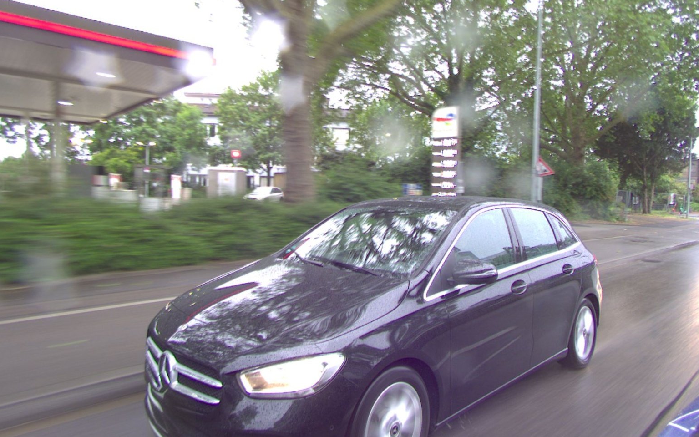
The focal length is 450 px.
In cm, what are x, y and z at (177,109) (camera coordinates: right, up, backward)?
(-1767, 1077, -4500)

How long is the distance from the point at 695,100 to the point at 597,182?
12.8 m

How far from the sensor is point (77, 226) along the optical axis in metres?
6.99

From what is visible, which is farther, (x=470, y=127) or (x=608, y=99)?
(x=608, y=99)

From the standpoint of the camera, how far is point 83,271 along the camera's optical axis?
676cm

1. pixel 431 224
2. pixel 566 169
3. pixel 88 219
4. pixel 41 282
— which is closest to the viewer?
pixel 431 224

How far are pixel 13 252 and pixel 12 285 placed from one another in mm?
492

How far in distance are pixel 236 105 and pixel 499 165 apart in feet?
89.5

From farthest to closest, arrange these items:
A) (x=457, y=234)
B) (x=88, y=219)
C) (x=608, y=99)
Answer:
(x=608, y=99), (x=88, y=219), (x=457, y=234)

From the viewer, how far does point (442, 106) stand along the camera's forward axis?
1580cm

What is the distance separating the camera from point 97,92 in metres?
17.9

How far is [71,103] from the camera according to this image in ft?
67.0

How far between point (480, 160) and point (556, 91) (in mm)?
8731

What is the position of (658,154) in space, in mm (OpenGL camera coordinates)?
(25907, 5202, -39597)

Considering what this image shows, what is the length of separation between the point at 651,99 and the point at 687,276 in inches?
1114

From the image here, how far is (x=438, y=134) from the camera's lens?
15.9 meters

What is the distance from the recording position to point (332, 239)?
402 cm

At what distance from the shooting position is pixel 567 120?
119 feet

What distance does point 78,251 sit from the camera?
21.8 feet

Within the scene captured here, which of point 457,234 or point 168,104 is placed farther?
point 168,104

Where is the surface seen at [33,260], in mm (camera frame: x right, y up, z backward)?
(-4609, -590, -6327)

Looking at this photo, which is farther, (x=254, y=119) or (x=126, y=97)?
(x=254, y=119)

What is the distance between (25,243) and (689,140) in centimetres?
4754
